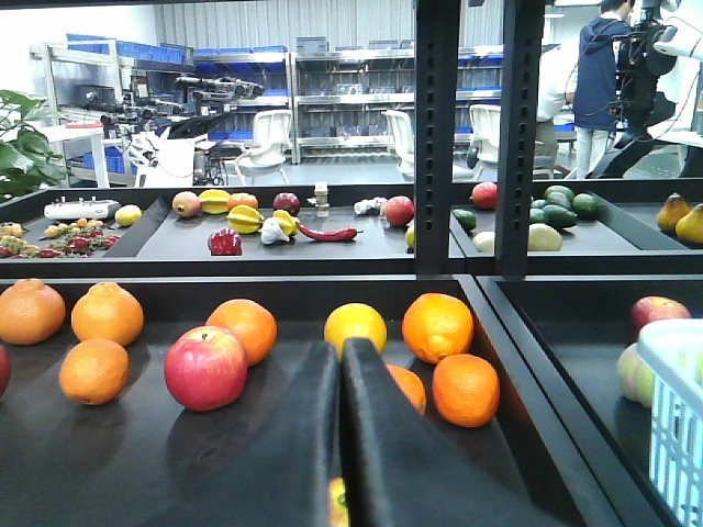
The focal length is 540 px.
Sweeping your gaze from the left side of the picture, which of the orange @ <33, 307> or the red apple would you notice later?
the red apple
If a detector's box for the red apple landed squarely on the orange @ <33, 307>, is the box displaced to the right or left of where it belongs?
left
